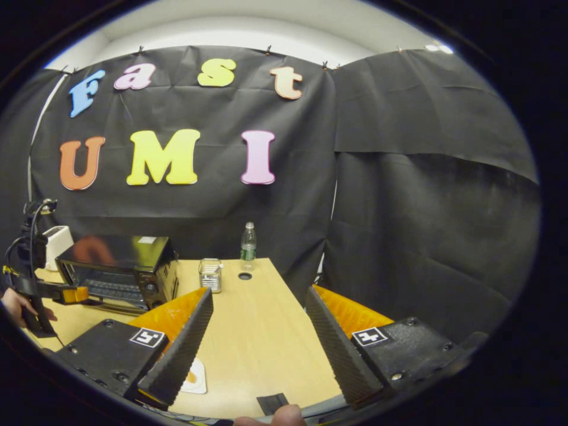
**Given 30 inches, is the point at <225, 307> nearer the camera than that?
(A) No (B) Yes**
(B) Yes

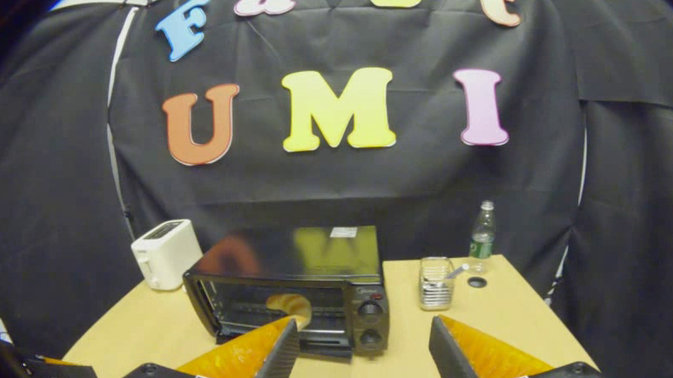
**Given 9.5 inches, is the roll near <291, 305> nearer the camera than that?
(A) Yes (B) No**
(B) No

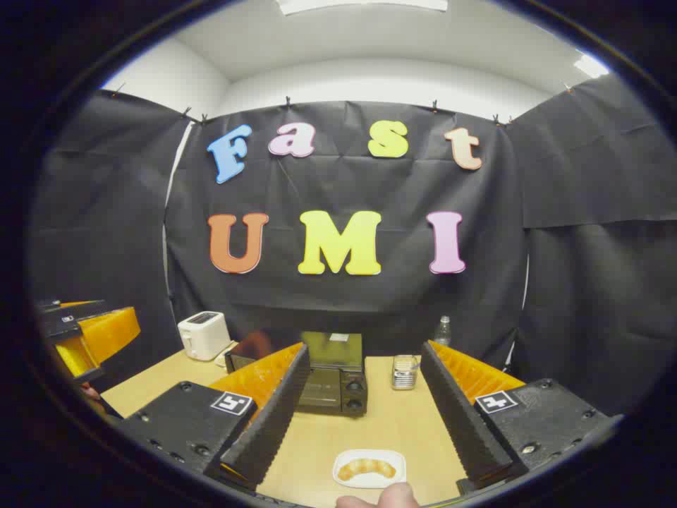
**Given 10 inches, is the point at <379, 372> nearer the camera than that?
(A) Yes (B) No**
(B) No

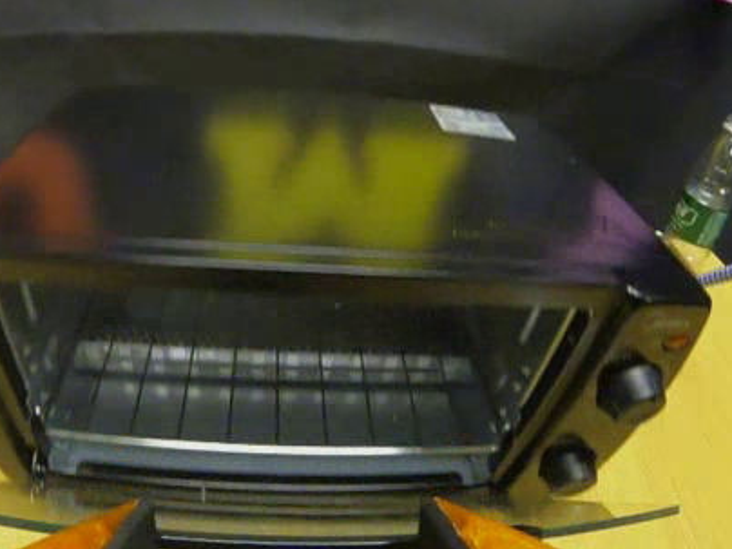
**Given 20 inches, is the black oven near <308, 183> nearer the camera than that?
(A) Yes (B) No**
(A) Yes

